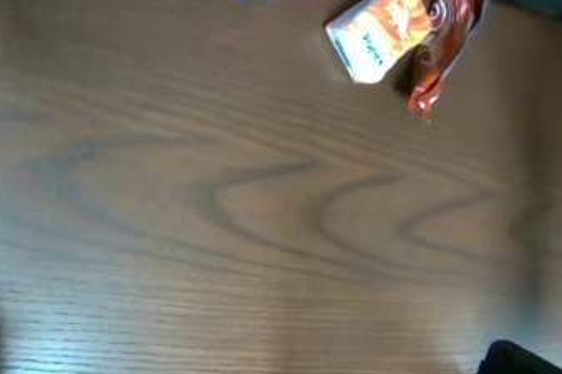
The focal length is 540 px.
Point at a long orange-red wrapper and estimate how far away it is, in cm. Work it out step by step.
Position in the image: (455, 12)
Endpoints: (432, 3), (474, 23)
Span in the image = √((474 − 432)² + (23 − 3)²) = 47 px
True span ≈ 3.7 cm
Depth = focal length × true span / span in the image = 540 × 3.7 / 47 = 42.5 cm
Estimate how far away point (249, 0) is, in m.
0.39
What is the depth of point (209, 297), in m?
0.41
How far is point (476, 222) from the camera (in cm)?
51.8
